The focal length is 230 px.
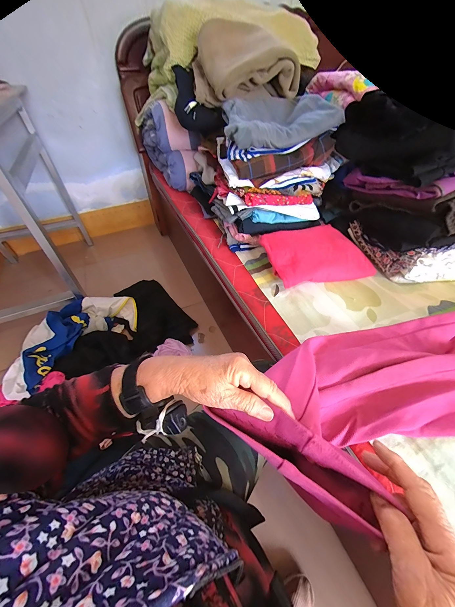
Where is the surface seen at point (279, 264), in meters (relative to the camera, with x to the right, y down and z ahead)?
(0.123, -0.092, 0.554)

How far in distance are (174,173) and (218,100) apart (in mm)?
318

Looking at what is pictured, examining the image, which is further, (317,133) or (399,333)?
(317,133)

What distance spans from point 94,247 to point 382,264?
5.354ft

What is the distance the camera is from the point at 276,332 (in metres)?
0.49

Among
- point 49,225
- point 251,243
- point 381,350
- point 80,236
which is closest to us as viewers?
point 381,350

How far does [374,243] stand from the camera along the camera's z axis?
632 millimetres

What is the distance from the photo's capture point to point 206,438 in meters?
0.39

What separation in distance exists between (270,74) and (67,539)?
979mm

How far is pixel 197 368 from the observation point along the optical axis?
0.27 m

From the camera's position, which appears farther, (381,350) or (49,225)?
(49,225)

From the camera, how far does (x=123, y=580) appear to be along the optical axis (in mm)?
133

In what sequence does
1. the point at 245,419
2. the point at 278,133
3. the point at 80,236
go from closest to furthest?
1. the point at 245,419
2. the point at 278,133
3. the point at 80,236

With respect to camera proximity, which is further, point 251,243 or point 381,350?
point 251,243

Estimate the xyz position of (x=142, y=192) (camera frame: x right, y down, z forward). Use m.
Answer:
(-0.568, -0.744, 1.568)

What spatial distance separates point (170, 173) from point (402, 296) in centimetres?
89.4

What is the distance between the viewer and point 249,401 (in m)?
0.26

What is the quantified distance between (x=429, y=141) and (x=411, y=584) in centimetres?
65.1

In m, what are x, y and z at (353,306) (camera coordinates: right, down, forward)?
(0.278, 0.008, 0.519)

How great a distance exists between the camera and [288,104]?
629 mm

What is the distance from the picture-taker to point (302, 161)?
60.6 centimetres

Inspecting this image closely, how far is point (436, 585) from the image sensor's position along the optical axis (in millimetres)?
168

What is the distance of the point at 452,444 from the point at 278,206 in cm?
58.9
